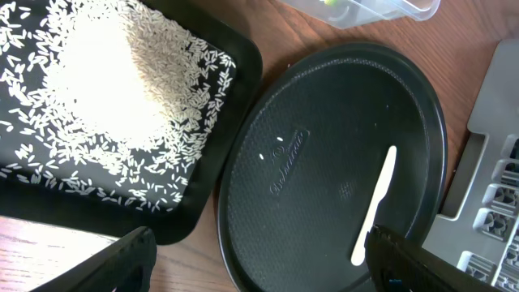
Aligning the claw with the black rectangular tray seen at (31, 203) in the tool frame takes 17.4 centimeters to the left and 5.4 centimeters down.
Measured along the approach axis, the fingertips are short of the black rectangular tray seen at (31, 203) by 8.8 centimeters.
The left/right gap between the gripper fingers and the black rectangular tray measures 17.4 centimeters to the left.
